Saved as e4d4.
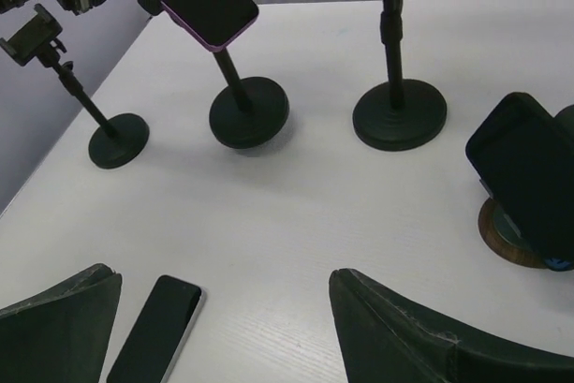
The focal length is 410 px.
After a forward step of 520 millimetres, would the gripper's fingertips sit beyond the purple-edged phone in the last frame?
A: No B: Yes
B

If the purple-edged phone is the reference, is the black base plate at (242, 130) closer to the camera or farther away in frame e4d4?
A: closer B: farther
B

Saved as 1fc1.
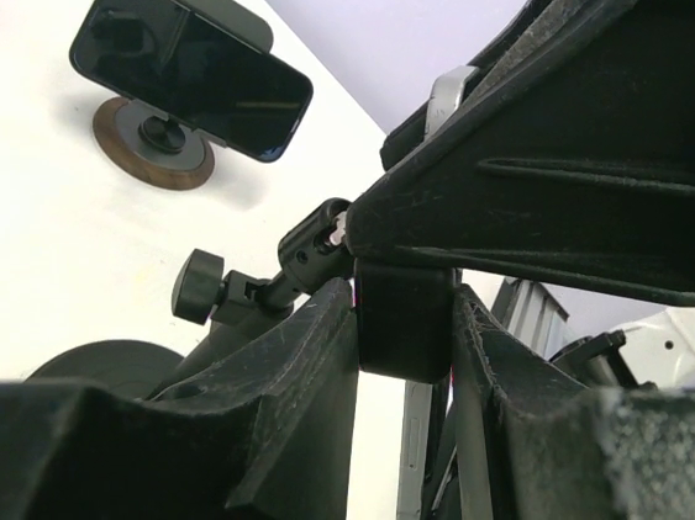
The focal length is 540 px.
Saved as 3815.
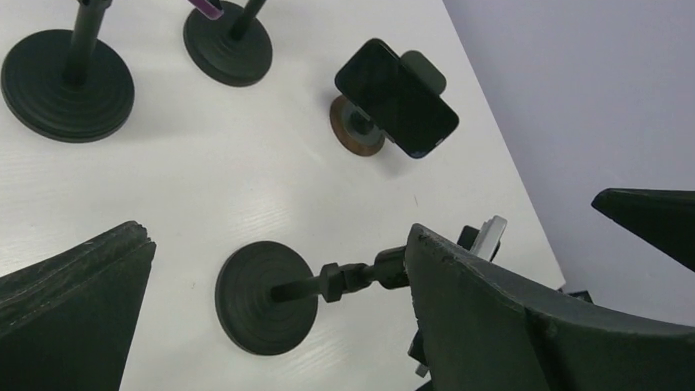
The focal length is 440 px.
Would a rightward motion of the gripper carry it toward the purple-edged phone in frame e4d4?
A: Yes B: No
B

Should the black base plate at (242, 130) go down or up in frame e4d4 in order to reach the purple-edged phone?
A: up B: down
A

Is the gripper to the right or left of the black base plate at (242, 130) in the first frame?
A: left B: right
A

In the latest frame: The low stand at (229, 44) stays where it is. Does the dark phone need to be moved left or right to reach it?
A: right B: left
B

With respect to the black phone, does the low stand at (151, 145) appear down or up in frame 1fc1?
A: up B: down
B

